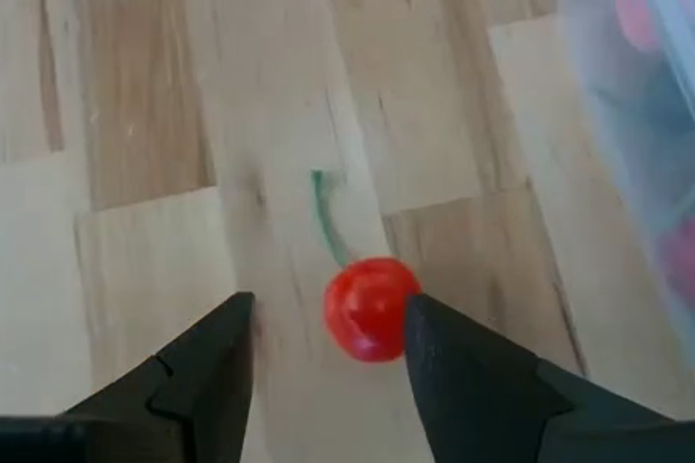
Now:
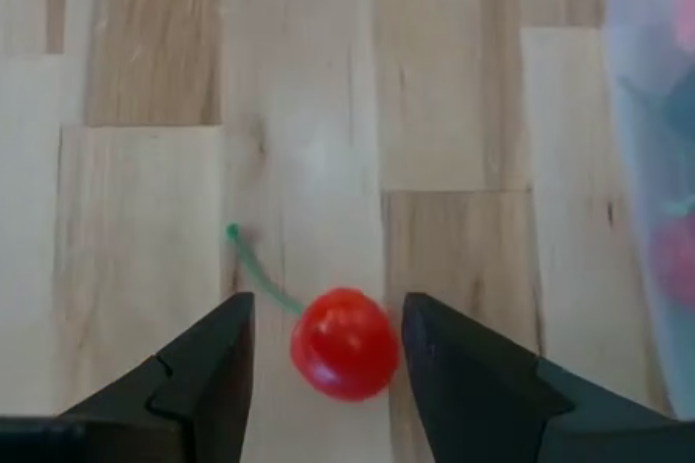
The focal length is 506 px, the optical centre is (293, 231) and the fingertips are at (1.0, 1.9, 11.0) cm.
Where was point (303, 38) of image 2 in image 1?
[279, 85]
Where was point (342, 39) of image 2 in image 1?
[316, 78]
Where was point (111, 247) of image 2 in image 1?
[136, 317]
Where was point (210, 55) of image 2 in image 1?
[196, 121]
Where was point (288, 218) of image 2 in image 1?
[297, 258]
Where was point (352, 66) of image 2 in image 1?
[330, 100]
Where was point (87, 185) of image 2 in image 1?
[106, 265]
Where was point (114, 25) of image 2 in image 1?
[105, 113]
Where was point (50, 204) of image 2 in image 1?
[76, 291]
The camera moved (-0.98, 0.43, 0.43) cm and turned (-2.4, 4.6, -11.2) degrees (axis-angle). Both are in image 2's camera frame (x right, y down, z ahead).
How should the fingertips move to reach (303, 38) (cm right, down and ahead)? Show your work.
Same point in image 1: (279, 85)
Lens distortion: small
With the camera's turn undone = (279, 85) rotated by (2.4, -4.6, 11.2) degrees = (269, 57)
Shift in x = 269 - 303 = -34 px
Pixels from centre = 269 - 293 = -24 px
Depth = (focal length * move right - pixels from centre * move ahead) / shift = (506 * (-0.98) - (-24) * 0.43) / (-34) = (-495.88 - (-10.32)) / (-34) = -485.56 / (-34) = 14.3 cm
Right of the camera = (x - centre x) * depth / focal length = (303 - 293) * 14.3 / 506 = 0.3 cm
Down from the camera = (y - centre y) * depth / focal length = (38 - 231) * 14.3 / 506 = -5.5 cm
From the fingertips = (right, down, depth) - fingertips = (0.3, -5.5, 14.3) - (1.0, 1.9, 11.0) = (-0.7, -7.4, 3.3) cm
Between the fingers? no
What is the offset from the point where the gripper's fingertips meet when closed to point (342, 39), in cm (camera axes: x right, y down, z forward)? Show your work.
Same point in image 1: (316, 78)
Lens distortion: small
With the camera's turn undone = (316, 78) rotated by (2.4, -4.6, 11.2) degrees = (307, 59)
Shift in x = 307 - 342 = -35 px
Pixels from centre = 307 - 293 = 14 px
Depth = (focal length * move right - pixels from centre * move ahead) / shift = (506 * (-0.98) - 14 * 0.43) / (-35) = (-495.88 - 6.02) / (-35) = -501.9 / (-35) = 14.3 cm
Right of the camera = (x - centre x) * depth / focal length = (342 - 293) * 14.3 / 506 = 1.4 cm
Down from the camera = (y - centre y) * depth / focal length = (39 - 231) * 14.3 / 506 = -5.4 cm
From the fingertips = (right, down, depth) - fingertips = (1.4, -5.4, 14.3) - (1.0, 1.9, 11.0) = (0.4, -7.3, 3.3) cm
Between the fingers? no
